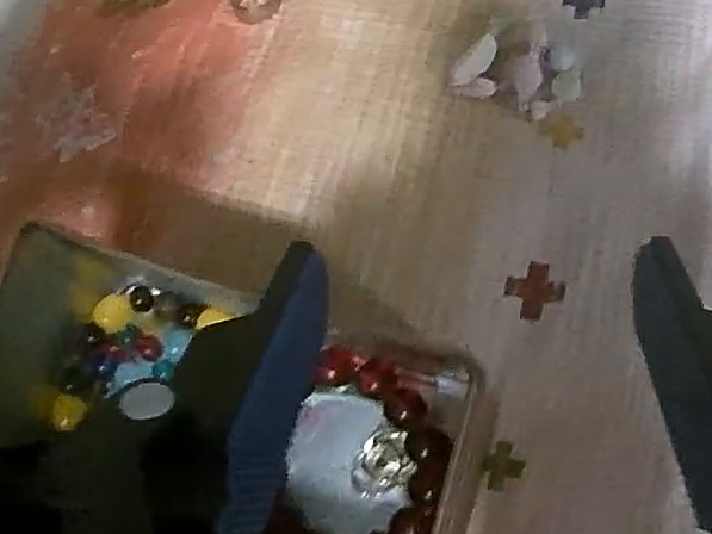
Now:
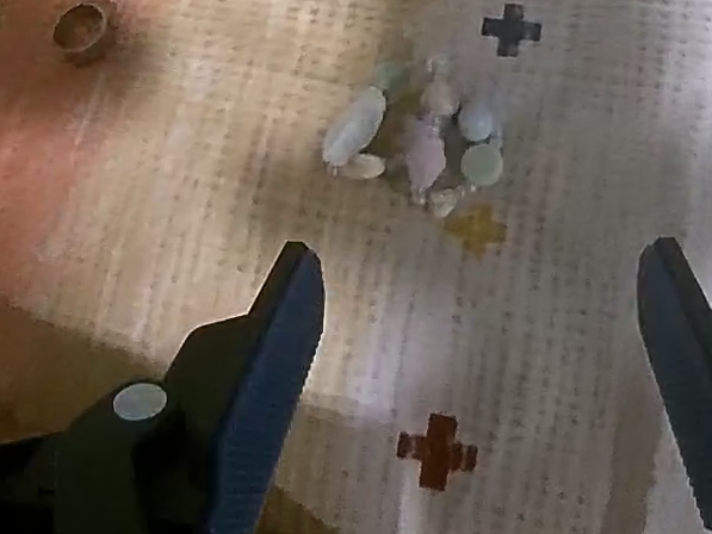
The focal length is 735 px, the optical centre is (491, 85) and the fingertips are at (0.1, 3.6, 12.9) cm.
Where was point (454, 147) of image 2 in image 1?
[547, 73]
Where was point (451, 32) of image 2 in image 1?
[542, 0]
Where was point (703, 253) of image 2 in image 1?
out of view
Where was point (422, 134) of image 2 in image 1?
[525, 62]
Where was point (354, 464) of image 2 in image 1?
[472, 299]
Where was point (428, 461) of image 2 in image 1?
[528, 298]
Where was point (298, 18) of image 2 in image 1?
out of view
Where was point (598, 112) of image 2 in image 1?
[649, 49]
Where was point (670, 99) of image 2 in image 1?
[699, 40]
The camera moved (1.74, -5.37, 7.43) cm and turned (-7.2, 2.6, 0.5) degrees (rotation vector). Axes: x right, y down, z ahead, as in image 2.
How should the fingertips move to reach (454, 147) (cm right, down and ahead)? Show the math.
Same point in image 1: (547, 73)
Lens distortion: small
With the camera's turn undone = (547, 73) rotated by (7.2, -2.6, -0.5) degrees = (513, -20)
Shift in y = -20 - 147 = -167 px
Pixels from centre = -20 - 85 = -105 px
Depth = (focal length * move down - pixels from centre * move ahead) / shift = (735 * (-5.37) - (-105) * 7.43) / (-167) = (-3946.95 - (-780.15)) / (-167) = -3166.8 / (-167) = 19.0 cm
Right of the camera = (x - centre x) * depth / focal length = (454 - 491) * 19.0 / 735 = -1.0 cm
Down from the camera = (y - centre y) * depth / focal length = (147 - 85) * 19.0 / 735 = 1.6 cm
From the fingertips = (right, down, depth) - fingertips = (-1.0, 1.6, 19.0) - (0.1, 3.6, 12.9) = (-1.1, -2.0, 6.1) cm
Would closing now pinch that exact spot? no
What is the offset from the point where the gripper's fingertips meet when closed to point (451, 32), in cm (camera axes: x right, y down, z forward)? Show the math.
Same point in image 1: (542, 0)
Lens distortion: small
With the camera's turn undone = (542, 0) rotated by (7.2, -2.6, -0.5) degrees = (508, -96)
Shift in y = -96 - 32 = -128 px
Pixels from centre = -96 - 85 = -181 px
Depth = (focal length * move down - pixels from centre * move ahead) / shift = (735 * (-5.37) - (-181) * 7.43) / (-128) = (-3946.95 - (-1344.83)) / (-128) = -2602.12 / (-128) = 20.3 cm
Right of the camera = (x - centre x) * depth / focal length = (451 - 491) * 20.3 / 735 = -1.1 cm
Down from the camera = (y - centre y) * depth / focal length = (32 - 85) * 20.3 / 735 = -1.5 cm
From the fingertips = (right, down, depth) - fingertips = (-1.1, -1.5, 20.3) - (0.1, 3.6, 12.9) = (-1.2, -5.1, 7.4) cm
Would closing now pinch that exact spot? no
